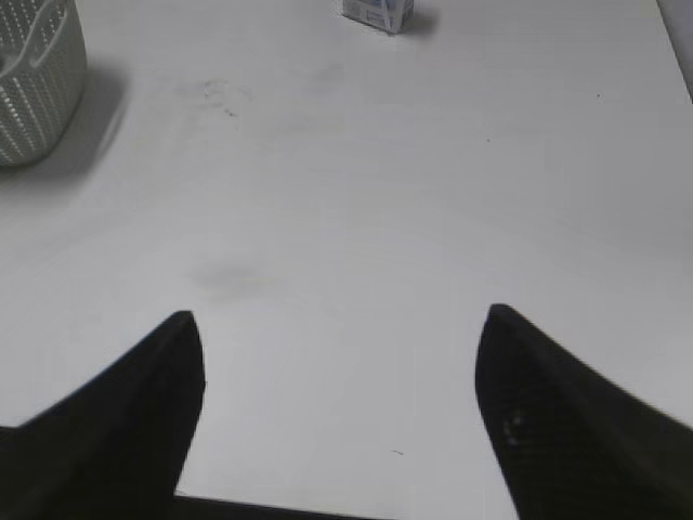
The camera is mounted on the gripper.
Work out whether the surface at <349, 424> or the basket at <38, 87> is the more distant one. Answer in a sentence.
Depth comparison of the surface at <349, 424> and the basket at <38, 87>: the farther is the basket at <38, 87>.
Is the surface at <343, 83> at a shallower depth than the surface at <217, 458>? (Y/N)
N
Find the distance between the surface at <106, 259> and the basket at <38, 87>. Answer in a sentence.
The direct distance between the surface at <106, 259> and the basket at <38, 87> works out to 12.6 cm.
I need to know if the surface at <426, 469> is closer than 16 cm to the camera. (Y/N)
N
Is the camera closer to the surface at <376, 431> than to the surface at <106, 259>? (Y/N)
Y
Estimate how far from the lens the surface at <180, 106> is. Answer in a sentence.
Measured from the camera, the surface at <180, 106> is 44.9 cm away.
